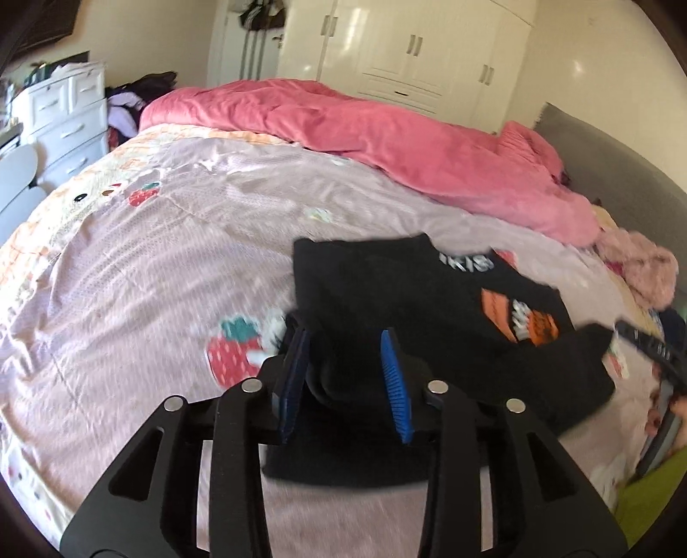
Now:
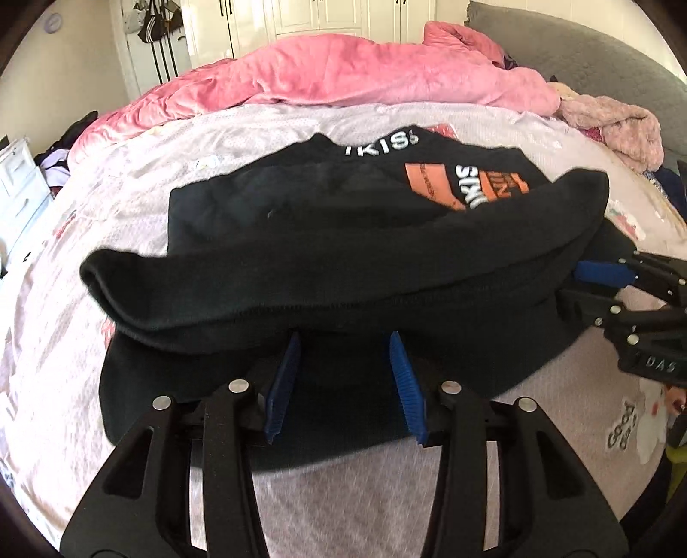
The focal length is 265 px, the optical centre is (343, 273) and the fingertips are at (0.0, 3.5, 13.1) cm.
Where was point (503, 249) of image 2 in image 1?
[536, 384]
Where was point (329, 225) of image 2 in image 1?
[435, 334]
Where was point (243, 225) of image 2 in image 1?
[378, 312]
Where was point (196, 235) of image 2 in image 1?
[332, 301]
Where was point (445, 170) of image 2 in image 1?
[506, 301]
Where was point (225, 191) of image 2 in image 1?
[361, 269]
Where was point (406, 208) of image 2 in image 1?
[479, 330]
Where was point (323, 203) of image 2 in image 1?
[431, 312]
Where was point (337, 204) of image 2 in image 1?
[439, 316]
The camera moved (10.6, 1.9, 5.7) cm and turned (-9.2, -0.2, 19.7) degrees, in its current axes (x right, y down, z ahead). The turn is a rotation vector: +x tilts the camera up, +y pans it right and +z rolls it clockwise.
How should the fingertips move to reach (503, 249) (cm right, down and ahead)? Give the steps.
Same point in image 1: (536, 384)
Lens distortion: too large to triangulate
Depth by eye ≈ 12.4 cm
Right of the camera ≈ 8.6 cm
Down from the camera ≈ -1.3 cm
From the fingertips = (right, down, depth) - fingertips = (8.6, -1.3, 12.4) - (0.0, 3.5, 13.1) = (8.6, -4.8, -0.7) cm
Would closing now pinch that exact spot? no
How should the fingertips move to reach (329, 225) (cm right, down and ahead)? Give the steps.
Same point in image 1: (435, 334)
Lens distortion: too large to triangulate
Depth by eye ≈ 17.0 cm
Right of the camera = (x - centre x) * depth / focal length = (329 - 343) * 17.0 / 265 = -0.9 cm
Down from the camera = (y - centre y) * depth / focal length = (225 - 273) * 17.0 / 265 = -3.1 cm
From the fingertips = (right, down, depth) - fingertips = (-0.9, -3.1, 17.0) - (0.0, 3.5, 13.1) = (-0.9, -6.6, 3.9) cm
Would closing now pinch that exact spot? no
